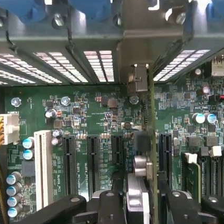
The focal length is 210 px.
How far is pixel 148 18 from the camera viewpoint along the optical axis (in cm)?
6.7

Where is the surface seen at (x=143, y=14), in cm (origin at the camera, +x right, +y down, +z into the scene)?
(1.0, -3.2, 6.7)

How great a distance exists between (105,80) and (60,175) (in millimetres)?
89

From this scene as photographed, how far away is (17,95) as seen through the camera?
7.13 inches

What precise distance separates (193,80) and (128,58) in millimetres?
103

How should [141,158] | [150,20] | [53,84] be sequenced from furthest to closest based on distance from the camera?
[53,84], [141,158], [150,20]

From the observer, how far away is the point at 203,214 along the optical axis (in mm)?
91

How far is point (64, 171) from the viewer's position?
17.7 cm

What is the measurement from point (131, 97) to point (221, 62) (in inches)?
3.06

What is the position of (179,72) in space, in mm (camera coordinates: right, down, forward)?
(44, -25, 130)

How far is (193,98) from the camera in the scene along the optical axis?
0.18 metres

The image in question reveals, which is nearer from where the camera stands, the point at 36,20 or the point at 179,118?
the point at 36,20

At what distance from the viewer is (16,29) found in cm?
7.0

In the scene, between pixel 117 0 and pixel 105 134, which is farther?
pixel 105 134

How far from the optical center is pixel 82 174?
17.8 centimetres

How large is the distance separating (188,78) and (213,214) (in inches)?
4.61

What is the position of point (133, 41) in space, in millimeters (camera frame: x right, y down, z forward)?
(8, -25, 72)

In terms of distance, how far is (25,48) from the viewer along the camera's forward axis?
0.261 ft

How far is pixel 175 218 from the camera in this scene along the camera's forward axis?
0.08m

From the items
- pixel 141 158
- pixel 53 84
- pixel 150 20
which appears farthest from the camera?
pixel 53 84

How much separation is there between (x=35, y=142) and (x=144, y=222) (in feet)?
0.34

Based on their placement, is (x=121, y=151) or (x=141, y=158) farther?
(x=121, y=151)

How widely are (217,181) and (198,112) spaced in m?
0.06
